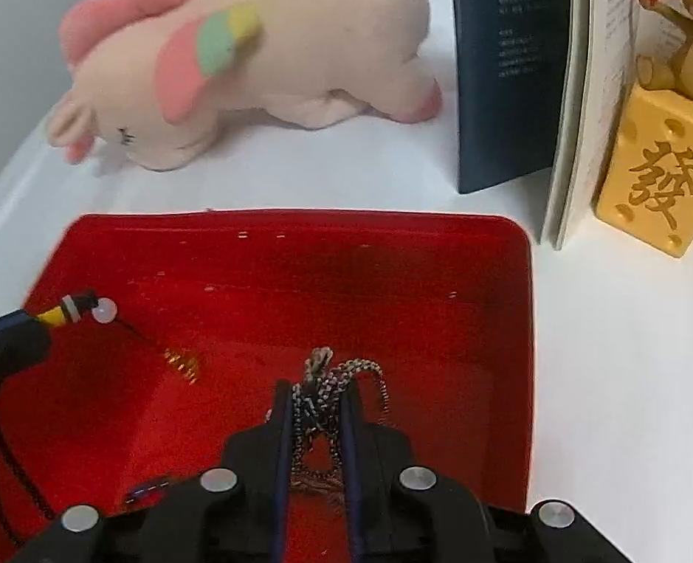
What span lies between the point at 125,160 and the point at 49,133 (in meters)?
0.115

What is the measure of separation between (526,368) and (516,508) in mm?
45

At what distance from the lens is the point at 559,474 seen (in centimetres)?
17.1

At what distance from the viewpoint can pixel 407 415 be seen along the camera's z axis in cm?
20.2

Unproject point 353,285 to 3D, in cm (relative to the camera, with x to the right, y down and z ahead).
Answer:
(0.4, 0.2, 23.3)

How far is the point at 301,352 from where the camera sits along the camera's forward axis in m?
0.232

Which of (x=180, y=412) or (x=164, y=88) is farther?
(x=164, y=88)

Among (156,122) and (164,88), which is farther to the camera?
(156,122)

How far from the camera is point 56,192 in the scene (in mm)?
386

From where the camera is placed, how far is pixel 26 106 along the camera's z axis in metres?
0.956

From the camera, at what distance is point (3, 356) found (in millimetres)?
124

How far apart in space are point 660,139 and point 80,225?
12.82 inches

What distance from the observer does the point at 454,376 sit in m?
0.208

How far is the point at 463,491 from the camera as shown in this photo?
7.6 centimetres

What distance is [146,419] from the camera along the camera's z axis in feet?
0.741

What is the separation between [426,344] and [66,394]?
0.212m

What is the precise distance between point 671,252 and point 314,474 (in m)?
0.233

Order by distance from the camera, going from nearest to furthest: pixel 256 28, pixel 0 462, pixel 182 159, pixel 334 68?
pixel 0 462
pixel 256 28
pixel 334 68
pixel 182 159

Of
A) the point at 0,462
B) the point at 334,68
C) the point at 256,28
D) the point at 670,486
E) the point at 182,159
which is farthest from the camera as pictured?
the point at 182,159

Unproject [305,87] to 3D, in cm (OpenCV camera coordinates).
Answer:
(-2.7, -13.4, 29.2)

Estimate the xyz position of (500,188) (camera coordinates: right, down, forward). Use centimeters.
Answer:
(9.7, -5.8, 27.0)

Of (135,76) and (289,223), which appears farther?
(135,76)

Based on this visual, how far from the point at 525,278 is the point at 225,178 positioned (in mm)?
247
